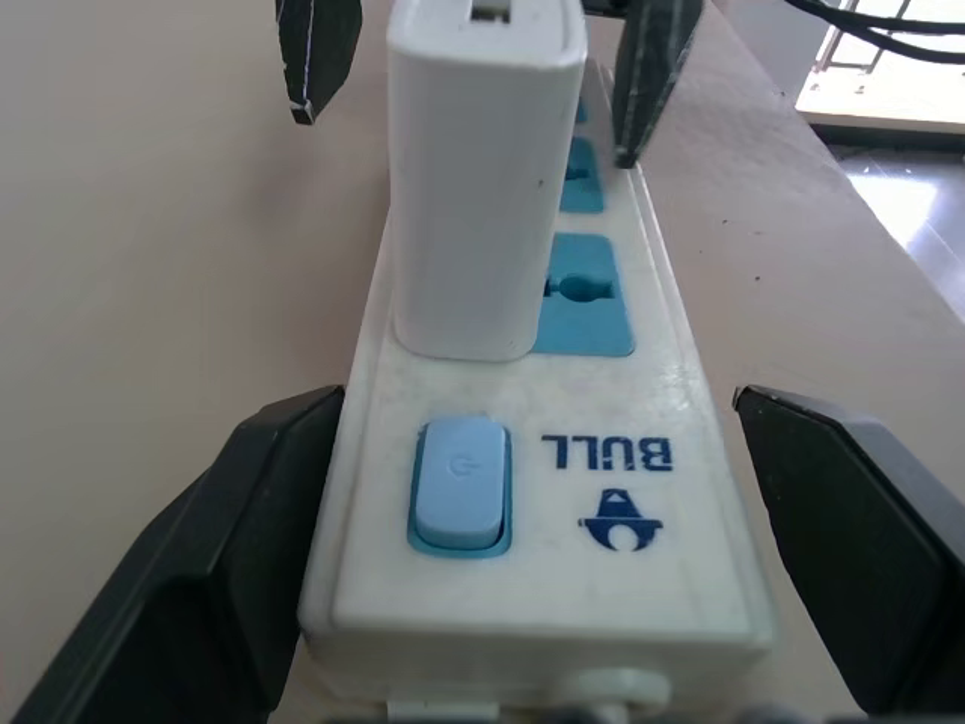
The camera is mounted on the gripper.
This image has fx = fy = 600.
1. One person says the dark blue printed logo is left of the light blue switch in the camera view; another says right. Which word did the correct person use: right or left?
Right
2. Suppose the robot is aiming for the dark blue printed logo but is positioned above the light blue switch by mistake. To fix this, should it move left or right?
Right
